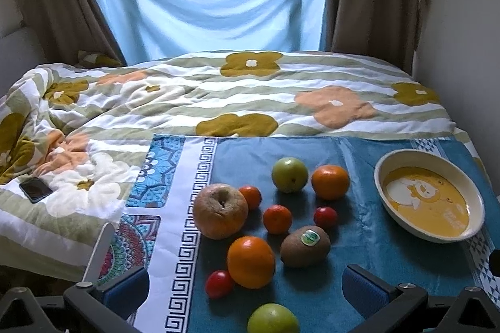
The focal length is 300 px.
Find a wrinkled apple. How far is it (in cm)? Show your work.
Location: (220, 211)
Edges: (205, 186), (233, 234)
Apparent size = sqrt((233 - 205)^2 + (234 - 186)^2) = 56 px
True size ≈ 7.0 cm
Depth = focal length * true size / apparent size = 300 * 7.0 / 56 = 37.5 cm
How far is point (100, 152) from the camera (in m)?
0.888
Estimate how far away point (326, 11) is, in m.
1.350
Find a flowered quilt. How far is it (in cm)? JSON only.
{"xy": [210, 98], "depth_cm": 107.0}
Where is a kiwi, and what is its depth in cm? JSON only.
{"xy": [305, 246], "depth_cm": 34.8}
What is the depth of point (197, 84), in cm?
115.6
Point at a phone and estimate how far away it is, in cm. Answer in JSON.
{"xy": [35, 189], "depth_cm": 76.8}
